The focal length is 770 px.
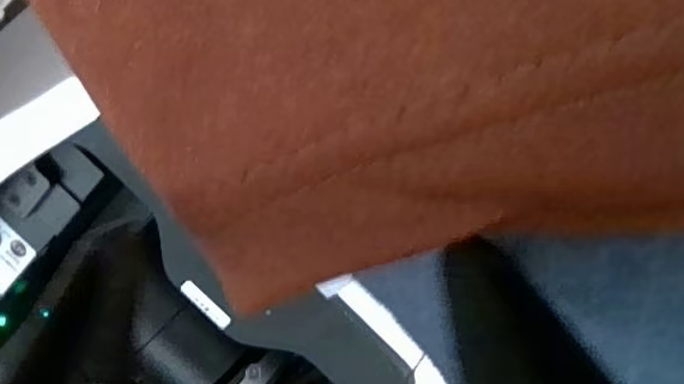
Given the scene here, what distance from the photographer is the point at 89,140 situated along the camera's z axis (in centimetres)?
50.3

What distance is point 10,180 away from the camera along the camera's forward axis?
552mm

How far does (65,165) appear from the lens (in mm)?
551

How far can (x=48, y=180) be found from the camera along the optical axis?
0.555 metres

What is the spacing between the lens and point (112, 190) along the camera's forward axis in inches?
22.31
